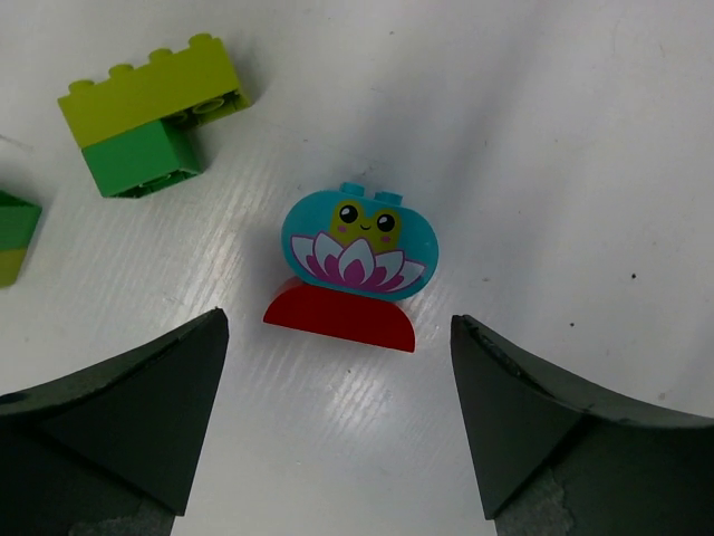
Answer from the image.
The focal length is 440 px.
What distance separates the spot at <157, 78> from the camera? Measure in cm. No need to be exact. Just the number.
16
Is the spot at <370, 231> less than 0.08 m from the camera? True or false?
false
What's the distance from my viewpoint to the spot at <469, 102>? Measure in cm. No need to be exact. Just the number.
20
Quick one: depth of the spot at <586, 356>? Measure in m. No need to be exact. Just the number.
0.22
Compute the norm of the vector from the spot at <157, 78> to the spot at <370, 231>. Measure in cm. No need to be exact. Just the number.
10
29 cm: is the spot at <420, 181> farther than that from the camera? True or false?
false
